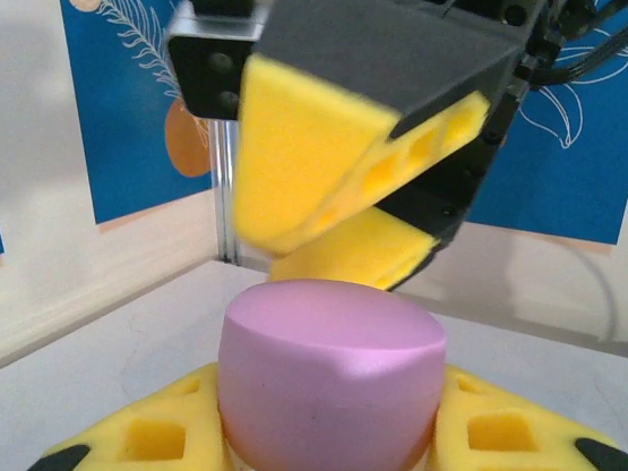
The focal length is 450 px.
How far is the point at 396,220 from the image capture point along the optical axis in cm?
16.1

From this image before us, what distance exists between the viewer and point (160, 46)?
0.70 metres

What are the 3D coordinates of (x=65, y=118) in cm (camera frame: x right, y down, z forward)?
(-32.5, -15.3, 58.2)

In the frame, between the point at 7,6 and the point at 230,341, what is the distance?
1.995ft

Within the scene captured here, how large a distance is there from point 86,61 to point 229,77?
53.2 centimetres

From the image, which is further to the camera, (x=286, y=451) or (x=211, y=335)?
(x=211, y=335)

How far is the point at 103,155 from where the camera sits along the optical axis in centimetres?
64.1

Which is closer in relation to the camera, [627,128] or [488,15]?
[488,15]

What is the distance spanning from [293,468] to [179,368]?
1.672ft

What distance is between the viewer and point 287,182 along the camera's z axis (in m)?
0.09

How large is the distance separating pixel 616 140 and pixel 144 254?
70.6 centimetres

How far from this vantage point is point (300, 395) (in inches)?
2.65

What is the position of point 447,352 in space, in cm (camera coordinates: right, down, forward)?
(17.2, 15.1, 56.9)

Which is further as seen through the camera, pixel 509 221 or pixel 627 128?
pixel 509 221

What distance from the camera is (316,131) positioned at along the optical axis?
8.5 centimetres

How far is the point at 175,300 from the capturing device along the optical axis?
69.9 cm

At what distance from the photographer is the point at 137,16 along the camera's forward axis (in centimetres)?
65.0

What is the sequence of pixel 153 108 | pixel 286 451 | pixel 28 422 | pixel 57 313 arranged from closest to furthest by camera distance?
pixel 286 451, pixel 28 422, pixel 57 313, pixel 153 108

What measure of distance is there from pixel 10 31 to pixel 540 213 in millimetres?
708

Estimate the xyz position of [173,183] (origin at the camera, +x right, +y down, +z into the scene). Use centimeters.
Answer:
(-24.2, -8.9, 77.0)

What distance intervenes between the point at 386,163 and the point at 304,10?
0.04m

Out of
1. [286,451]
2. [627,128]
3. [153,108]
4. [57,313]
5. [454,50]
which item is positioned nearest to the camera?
[286,451]

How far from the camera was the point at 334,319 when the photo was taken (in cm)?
7.8
